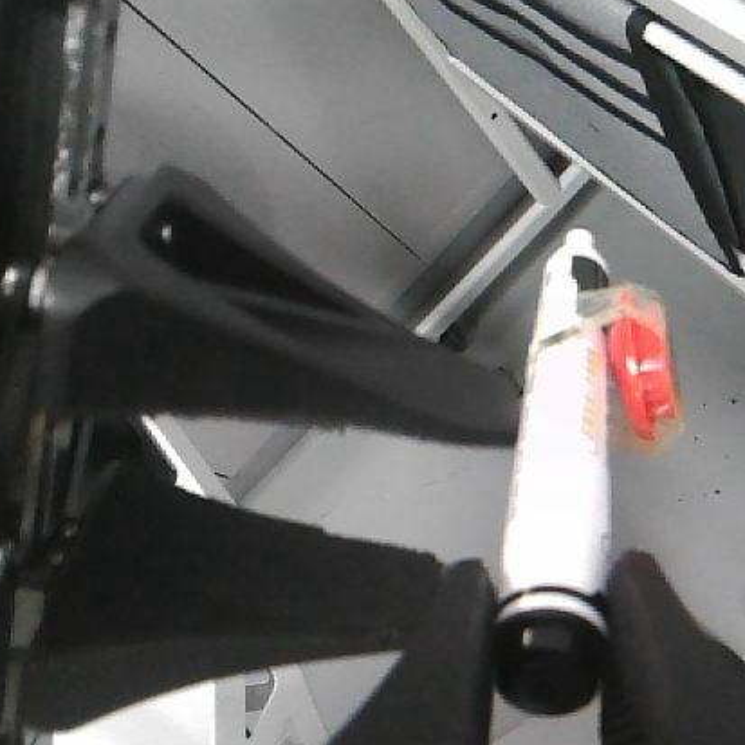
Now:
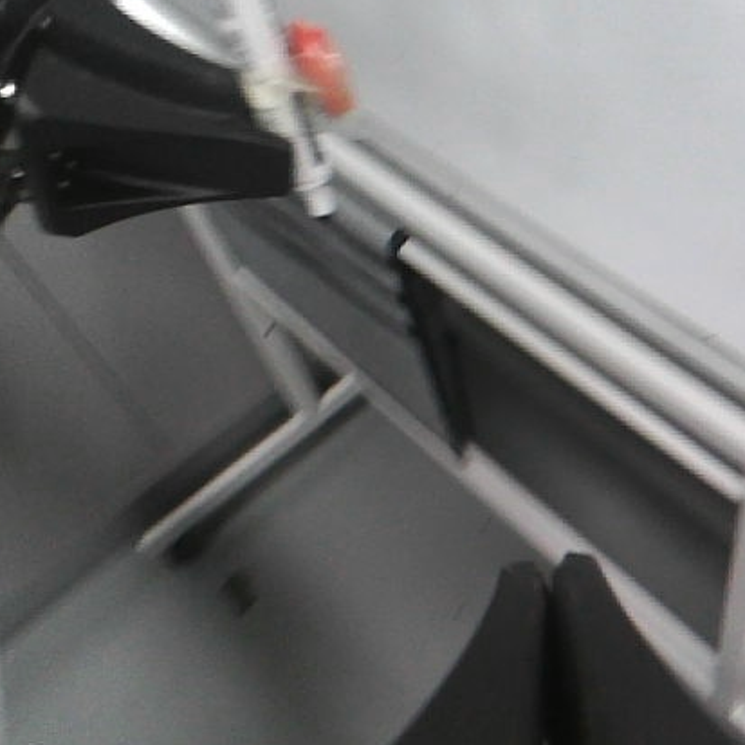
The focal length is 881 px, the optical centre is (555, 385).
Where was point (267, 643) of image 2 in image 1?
hidden
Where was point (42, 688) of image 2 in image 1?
[346, 481]
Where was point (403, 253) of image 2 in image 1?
[647, 41]
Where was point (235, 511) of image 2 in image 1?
[490, 306]
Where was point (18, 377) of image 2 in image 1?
[259, 204]
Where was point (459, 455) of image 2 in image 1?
[733, 271]
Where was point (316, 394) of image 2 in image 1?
[553, 177]
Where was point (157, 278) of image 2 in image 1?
[370, 75]
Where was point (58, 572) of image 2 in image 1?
hidden
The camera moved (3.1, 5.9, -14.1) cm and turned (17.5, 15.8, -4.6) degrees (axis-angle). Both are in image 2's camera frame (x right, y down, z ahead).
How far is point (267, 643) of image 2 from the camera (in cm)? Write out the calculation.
Match in image 1: hidden, so can't triangulate
Depth by eye ~ 122.4 cm
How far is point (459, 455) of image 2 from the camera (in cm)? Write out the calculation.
Match in image 1: (733, 271)
Lens distortion: small
Corrected for the turn = (733, 271) rotated by (-17.5, -15.8, 4.6) degrees = (484, 548)
Parallax in y = 548 - 455 = 93 px
Pixels from centre = 548 - 385 = 163 px
Depth = (focal length * move down - pixels from centre * move ahead) / parallax = (881 * 5.9 - 163 * (-14.1)) / 93 = (5197.9 - (-2298.3)) / 93 = 7496.2 / 93 = 80.6 cm
